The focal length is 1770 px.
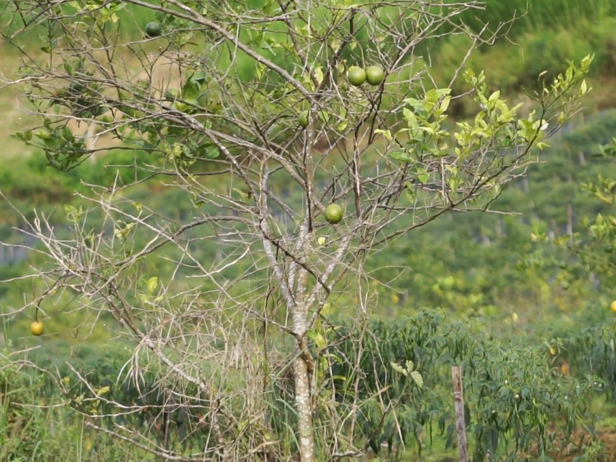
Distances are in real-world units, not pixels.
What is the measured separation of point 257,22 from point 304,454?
1250mm

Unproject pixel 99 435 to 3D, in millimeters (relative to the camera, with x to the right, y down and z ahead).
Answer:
(-811, 798, 6866)

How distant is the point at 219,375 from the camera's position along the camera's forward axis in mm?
5611

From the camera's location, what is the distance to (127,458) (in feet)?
21.5

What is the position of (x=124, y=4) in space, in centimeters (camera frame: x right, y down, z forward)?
(-54, -66, 515)

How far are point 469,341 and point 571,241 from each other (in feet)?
19.1

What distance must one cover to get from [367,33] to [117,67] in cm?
976

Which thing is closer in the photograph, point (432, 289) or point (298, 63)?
point (298, 63)

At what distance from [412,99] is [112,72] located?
133 centimetres

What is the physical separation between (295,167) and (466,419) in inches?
49.6

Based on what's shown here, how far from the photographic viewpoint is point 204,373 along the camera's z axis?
576 cm

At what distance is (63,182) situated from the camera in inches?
608

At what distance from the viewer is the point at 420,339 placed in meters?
6.40

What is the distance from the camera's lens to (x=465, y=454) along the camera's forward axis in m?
5.33

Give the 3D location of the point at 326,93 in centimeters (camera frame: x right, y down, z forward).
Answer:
(5, -36, 458)

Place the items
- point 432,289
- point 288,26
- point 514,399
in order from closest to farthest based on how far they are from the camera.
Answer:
point 288,26 → point 514,399 → point 432,289

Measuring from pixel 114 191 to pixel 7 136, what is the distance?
488 inches

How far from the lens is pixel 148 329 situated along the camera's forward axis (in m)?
5.58

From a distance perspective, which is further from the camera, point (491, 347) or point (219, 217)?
point (491, 347)

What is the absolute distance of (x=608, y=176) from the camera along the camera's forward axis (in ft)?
40.9

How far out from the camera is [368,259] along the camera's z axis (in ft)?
41.7

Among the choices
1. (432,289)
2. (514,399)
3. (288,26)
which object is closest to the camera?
(288,26)
